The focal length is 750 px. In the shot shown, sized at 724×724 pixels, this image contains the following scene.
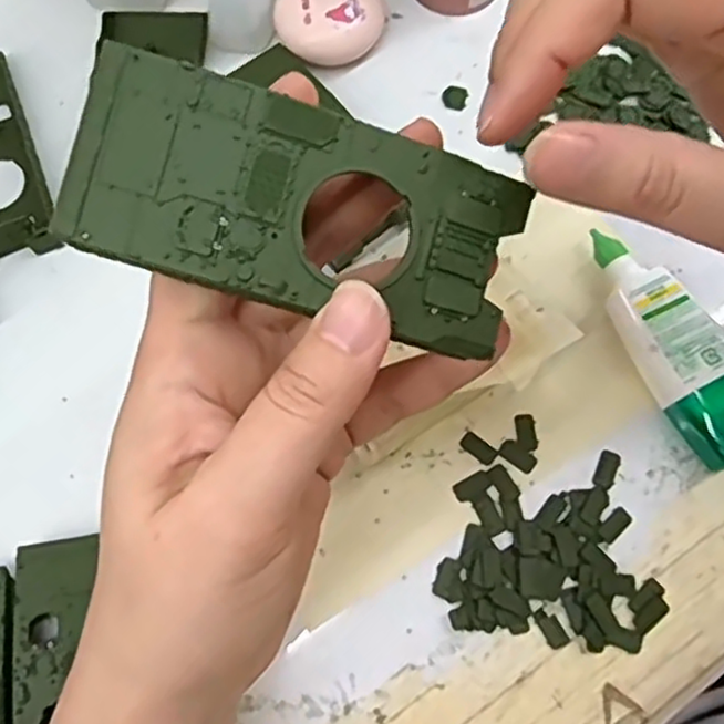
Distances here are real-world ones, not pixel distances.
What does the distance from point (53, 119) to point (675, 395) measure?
0.287 meters

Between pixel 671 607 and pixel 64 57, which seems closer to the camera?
pixel 671 607

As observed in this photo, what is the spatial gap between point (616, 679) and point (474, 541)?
0.065 meters

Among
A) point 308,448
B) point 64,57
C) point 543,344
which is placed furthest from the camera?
point 64,57

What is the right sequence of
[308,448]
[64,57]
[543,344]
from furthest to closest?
[64,57]
[543,344]
[308,448]

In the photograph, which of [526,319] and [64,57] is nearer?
[526,319]

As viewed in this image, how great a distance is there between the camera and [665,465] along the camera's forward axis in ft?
0.961

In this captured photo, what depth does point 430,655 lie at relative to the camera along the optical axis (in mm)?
275

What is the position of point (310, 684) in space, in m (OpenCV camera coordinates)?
(-0.019, 0.114, 0.272)

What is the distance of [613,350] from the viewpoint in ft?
1.001

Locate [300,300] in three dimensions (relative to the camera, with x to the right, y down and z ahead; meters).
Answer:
(-0.014, -0.014, 0.170)

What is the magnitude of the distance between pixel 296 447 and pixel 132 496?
41 mm

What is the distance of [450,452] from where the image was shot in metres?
0.293

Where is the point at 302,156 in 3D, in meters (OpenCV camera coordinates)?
(-0.014, -0.047, 0.168)

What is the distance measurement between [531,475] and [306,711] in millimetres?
118

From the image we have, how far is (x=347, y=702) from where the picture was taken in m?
0.270

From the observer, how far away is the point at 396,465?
0.292 meters

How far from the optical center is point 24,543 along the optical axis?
27.5cm

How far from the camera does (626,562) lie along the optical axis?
0.283 m

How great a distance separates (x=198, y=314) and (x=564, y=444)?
0.559 feet

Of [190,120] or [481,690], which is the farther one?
[481,690]

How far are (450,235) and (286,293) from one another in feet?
0.136

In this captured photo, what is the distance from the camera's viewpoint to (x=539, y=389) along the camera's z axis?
300mm
